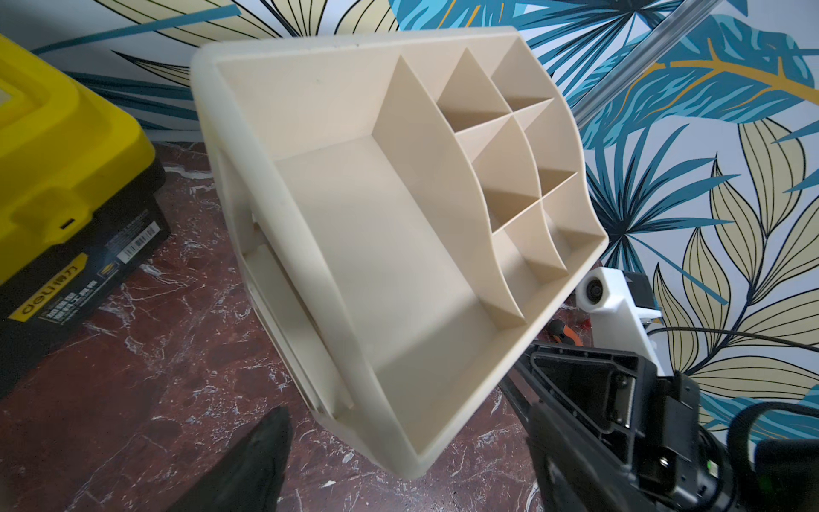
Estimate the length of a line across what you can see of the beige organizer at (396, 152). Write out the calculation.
Physical size ≈ 17.0 cm
Opposite edges: (364, 35), (467, 419)
Size in the image = √((467 − 364)² + (419 − 35)²) = 398 px
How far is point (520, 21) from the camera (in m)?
0.420
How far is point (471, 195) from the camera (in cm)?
15.1
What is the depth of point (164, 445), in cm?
26.2
